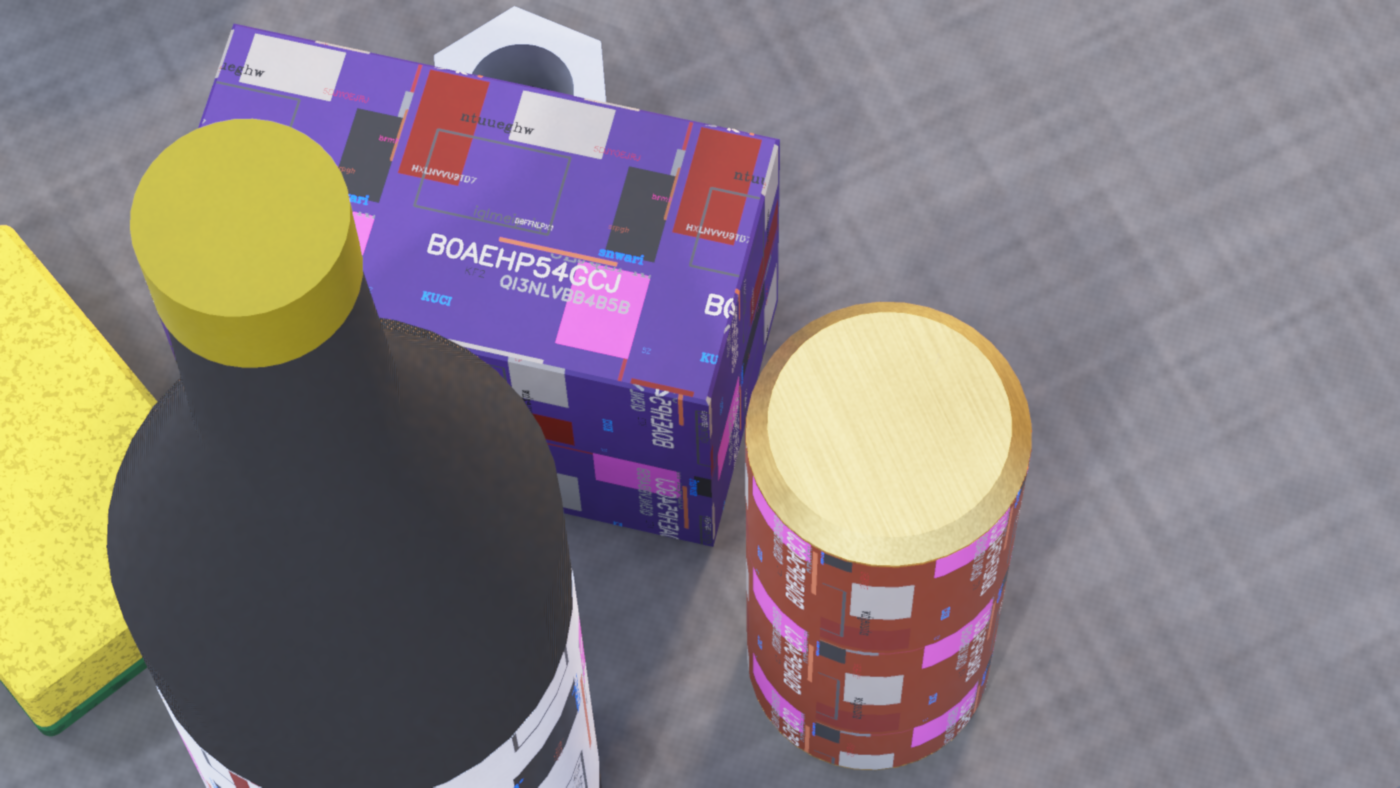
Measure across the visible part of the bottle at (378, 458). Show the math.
Real span ≈ 7.2 cm
Edges: (111, 496), (543, 435)
Apparent span = √((543 − 111)² + (496 − 435)²) = 436 px
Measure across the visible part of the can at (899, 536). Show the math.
Real span ≈ 5.2 cm
Edges: (746, 536), (1014, 536)
Apparent span = 1014 − 746 = 268 px
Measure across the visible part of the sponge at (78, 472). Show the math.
Real span ≈ 9.0 cm
Edges: (78, 307), (78, 718)
Apparent span = 718 − 307 = 411 px
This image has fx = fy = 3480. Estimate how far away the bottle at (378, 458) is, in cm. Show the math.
Depth = focal length × real span / apparent span = 3480 × 7.2 / 436 = 57.5 cm
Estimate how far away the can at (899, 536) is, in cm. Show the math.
Depth = focal length × real span / apparent span = 3480 × 5.2 / 268 = 67.5 cm
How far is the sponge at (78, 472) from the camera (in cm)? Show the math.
Depth = focal length × real span / apparent span = 3480 × 9.0 / 411 = 76.2 cm
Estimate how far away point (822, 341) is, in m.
0.647
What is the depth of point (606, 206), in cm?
71.7
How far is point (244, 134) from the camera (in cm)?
47.7
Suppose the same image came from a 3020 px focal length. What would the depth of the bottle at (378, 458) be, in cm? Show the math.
Depth = focal length × real span / apparent span = 3020 × 7.2 / 436 = 49.9 cm
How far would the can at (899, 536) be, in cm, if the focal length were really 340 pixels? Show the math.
Depth = focal length × real span / apparent span = 340 × 5.2 / 268 = 6.6 cm
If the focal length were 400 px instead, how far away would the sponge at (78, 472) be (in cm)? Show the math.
Depth = focal length × real span / apparent span = 400 × 9.0 / 411 = 8.8 cm
